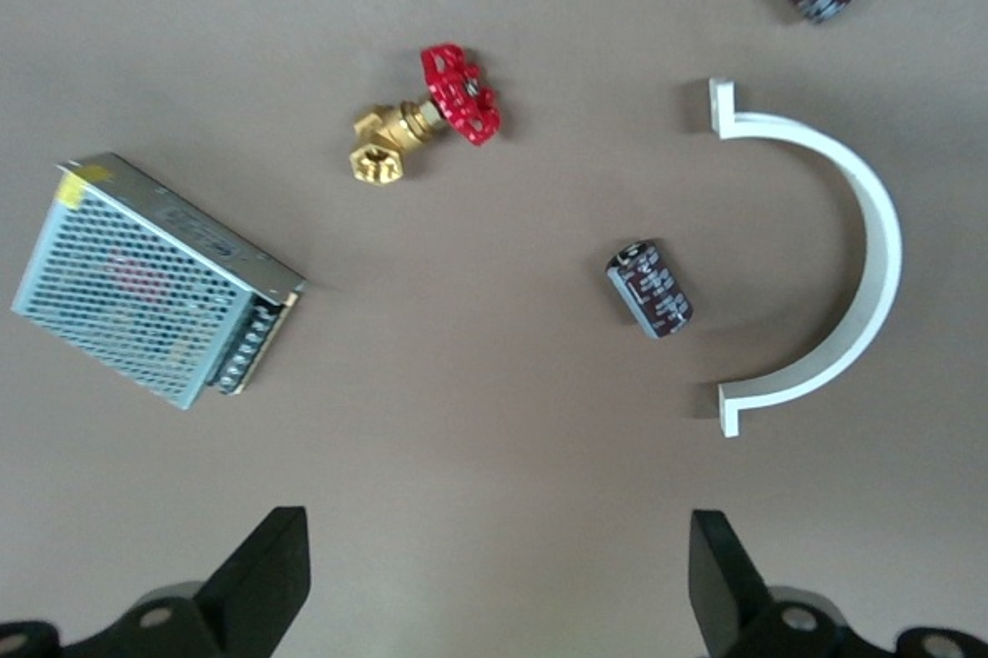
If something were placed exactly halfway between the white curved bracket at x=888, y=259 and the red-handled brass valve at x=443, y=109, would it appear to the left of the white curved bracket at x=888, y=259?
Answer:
yes
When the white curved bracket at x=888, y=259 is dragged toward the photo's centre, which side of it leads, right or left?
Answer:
left
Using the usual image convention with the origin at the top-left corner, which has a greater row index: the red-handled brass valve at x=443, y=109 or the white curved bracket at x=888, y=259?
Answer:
the white curved bracket
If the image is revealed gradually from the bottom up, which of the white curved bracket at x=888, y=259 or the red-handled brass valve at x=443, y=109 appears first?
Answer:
the white curved bracket
